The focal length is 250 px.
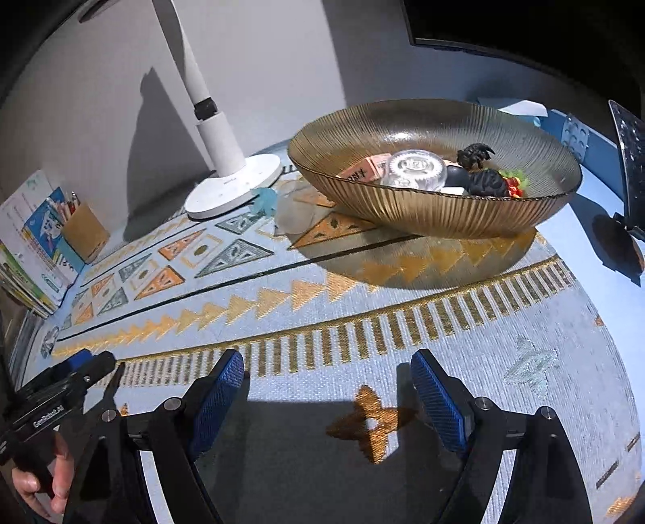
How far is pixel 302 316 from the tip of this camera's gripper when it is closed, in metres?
0.04

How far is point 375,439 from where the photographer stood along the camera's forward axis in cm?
10.5

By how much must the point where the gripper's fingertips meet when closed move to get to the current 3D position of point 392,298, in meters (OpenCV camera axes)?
(0.043, -0.028, 0.027)

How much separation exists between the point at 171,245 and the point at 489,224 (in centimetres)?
33.7

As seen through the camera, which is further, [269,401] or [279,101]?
[279,101]

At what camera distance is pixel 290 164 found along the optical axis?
1.113 feet

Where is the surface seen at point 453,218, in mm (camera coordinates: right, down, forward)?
(65, -34, 111)

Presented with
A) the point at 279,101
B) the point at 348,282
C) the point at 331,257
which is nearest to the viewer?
the point at 348,282

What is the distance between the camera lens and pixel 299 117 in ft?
1.14

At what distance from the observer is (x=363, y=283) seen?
169mm

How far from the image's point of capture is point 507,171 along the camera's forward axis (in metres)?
0.21

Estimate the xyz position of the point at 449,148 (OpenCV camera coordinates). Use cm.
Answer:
(16.5, -18.2, 26.1)

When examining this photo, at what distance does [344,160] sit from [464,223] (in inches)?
7.21

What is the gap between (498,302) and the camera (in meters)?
0.13

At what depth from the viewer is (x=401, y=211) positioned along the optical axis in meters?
0.12

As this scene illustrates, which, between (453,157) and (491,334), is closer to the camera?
(491,334)

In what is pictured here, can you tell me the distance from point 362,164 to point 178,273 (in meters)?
0.21

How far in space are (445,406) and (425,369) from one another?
22mm

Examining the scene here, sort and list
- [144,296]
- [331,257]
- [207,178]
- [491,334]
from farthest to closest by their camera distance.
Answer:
[207,178] → [144,296] → [331,257] → [491,334]

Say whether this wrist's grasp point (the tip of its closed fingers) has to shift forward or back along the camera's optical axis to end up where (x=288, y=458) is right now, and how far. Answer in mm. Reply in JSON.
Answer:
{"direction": "back", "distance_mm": 23}

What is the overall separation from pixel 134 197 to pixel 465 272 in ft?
1.93

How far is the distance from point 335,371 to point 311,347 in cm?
2.3

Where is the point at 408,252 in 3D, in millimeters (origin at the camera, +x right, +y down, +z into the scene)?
(63, -25, 177)

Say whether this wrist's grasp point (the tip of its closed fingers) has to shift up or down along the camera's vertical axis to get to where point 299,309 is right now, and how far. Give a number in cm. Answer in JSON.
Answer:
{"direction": "up", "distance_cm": 2.0}

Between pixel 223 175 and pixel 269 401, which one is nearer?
pixel 269 401

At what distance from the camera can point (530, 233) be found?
15.8 centimetres

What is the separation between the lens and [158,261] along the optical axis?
0.27 metres
